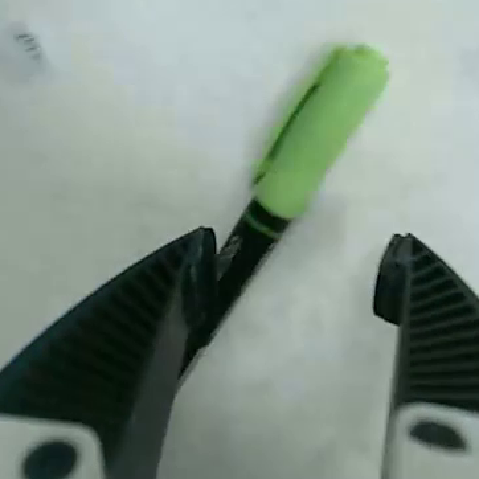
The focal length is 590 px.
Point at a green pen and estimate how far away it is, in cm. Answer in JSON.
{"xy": [330, 103], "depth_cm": 14.8}
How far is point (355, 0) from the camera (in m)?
0.151
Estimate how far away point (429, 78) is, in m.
0.151
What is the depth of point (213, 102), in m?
0.162
